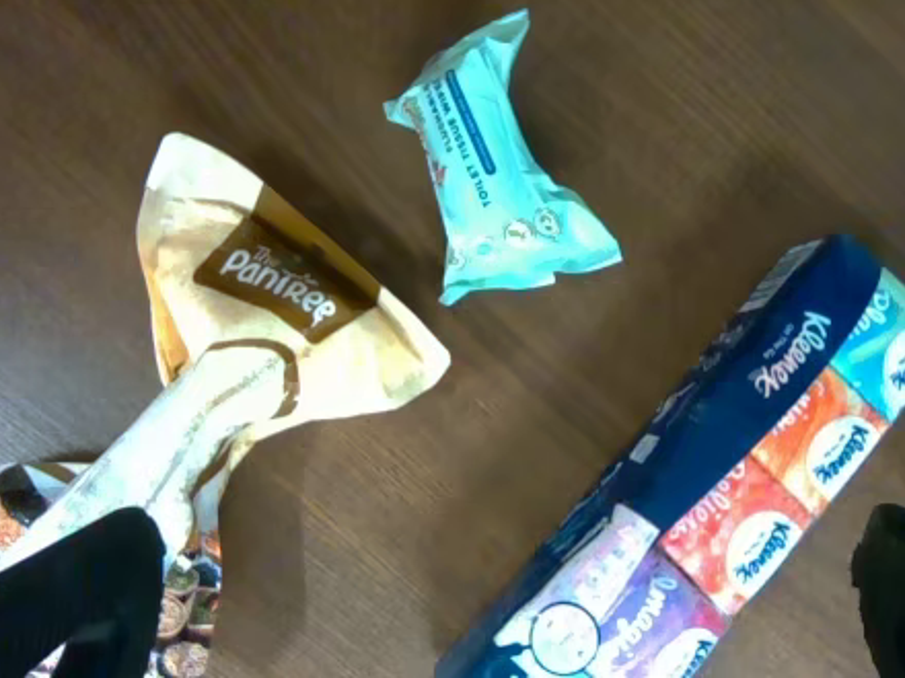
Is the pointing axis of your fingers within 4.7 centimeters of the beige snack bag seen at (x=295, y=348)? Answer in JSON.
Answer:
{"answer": false}
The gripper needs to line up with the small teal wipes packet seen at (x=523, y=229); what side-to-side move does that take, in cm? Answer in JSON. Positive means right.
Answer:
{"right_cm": -0.5}
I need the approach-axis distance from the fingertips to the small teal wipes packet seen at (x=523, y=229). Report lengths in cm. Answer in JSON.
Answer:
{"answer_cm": 19.7}
